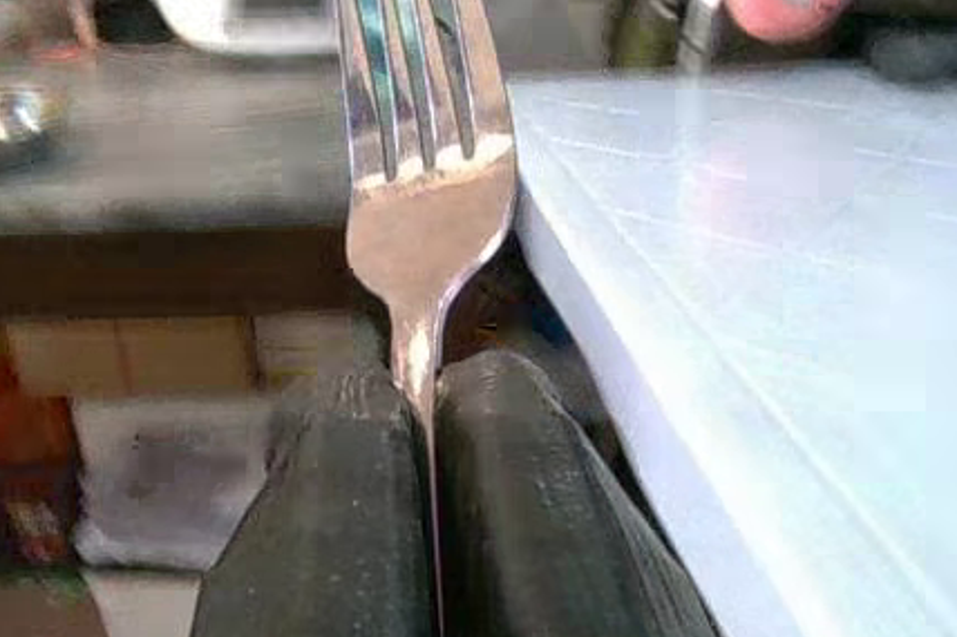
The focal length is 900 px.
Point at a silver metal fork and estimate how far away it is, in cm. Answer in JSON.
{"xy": [434, 173], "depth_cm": 12.0}
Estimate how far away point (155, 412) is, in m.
1.113
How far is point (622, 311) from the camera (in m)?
0.364
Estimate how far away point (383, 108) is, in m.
0.128
